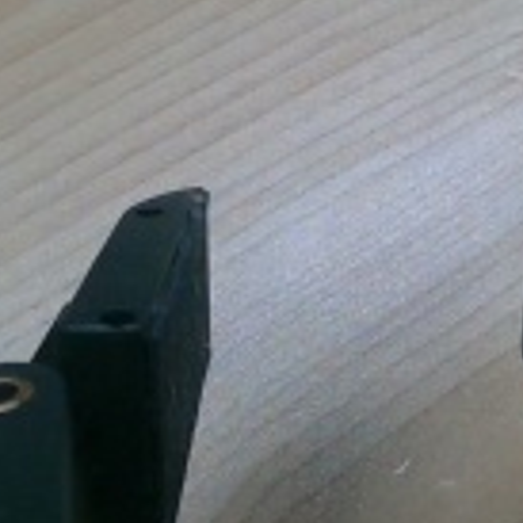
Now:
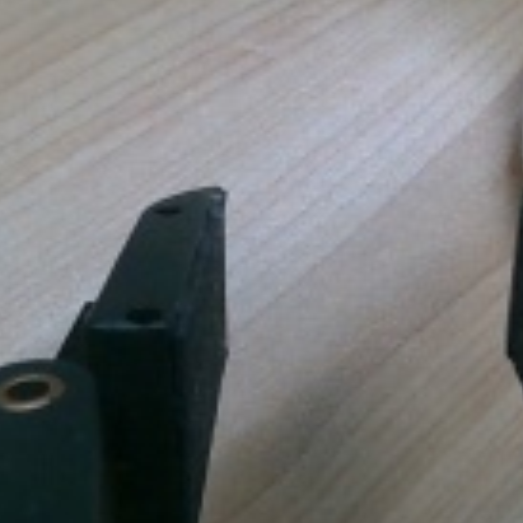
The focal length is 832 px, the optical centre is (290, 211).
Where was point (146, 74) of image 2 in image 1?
[418, 94]
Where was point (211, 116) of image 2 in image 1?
[483, 137]
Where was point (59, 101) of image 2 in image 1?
[338, 114]
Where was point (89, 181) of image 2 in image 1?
[372, 190]
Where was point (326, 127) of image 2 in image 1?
out of view
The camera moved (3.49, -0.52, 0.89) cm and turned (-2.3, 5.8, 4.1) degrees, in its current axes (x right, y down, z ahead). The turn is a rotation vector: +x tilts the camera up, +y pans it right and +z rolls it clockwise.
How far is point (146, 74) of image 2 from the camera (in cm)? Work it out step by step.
Match in image 1: (418, 94)
Lens distortion: small
Without the rotation = (418, 94) rotated by (2.3, -5.8, -4.1) degrees = (324, 55)
Disparity in x = 324 - 146 = 178 px
Pixels from centre = 324 - 290 = 34 px
Depth = (focal length · move right - pixels from centre · move ahead) / disparity = (832 · 3.49 - 34 · 0.89) / 178 = (2903.68 - 30.26) / 178 = 2873.42 / 178 = 16.1 cm
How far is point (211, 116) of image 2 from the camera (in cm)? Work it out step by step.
Match in image 1: (483, 137)
Lens distortion: small
Without the rotation = (483, 137) rotated by (2.3, -5.8, -4.1) degrees = (390, 94)
Disparity in x = 390 - 211 = 179 px
Pixels from centre = 390 - 290 = 100 px
Depth = (focal length · move right - pixels from centre · move ahead) / disparity = (832 · 3.49 - 100 · 0.89) / 179 = (2903.68 - 89) / 179 = 2814.68 / 179 = 15.7 cm
